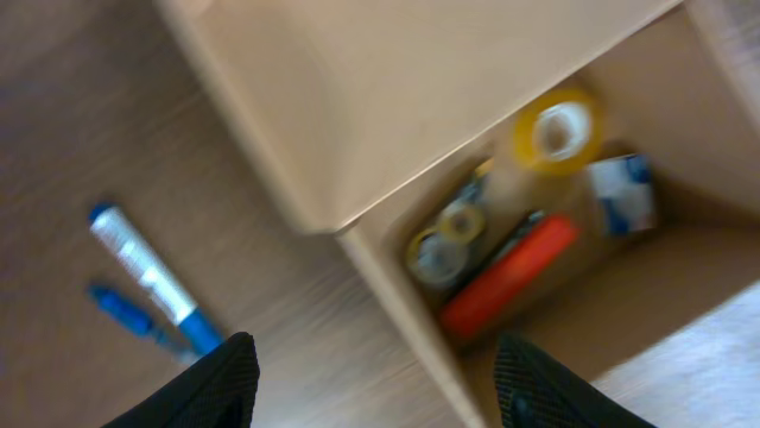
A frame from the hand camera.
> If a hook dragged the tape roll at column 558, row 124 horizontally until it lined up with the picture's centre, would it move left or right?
left
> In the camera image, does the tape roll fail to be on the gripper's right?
no
